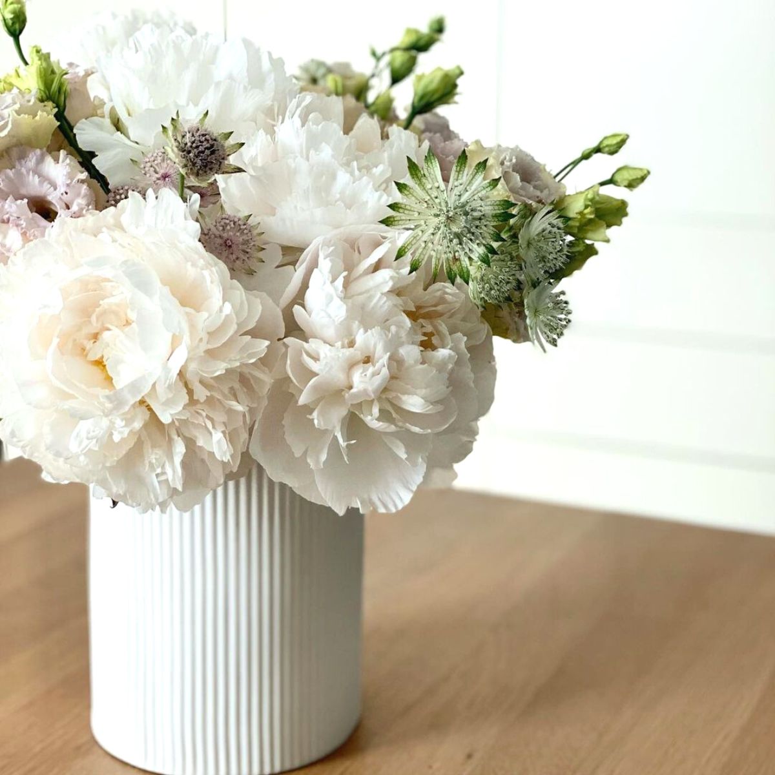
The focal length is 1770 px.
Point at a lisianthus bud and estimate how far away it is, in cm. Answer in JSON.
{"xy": [591, 214], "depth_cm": 70.1}
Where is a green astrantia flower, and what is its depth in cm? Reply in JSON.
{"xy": [450, 216], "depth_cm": 64.4}
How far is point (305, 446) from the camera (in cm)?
65.8
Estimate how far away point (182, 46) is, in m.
0.682
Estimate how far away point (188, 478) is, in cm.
65.2
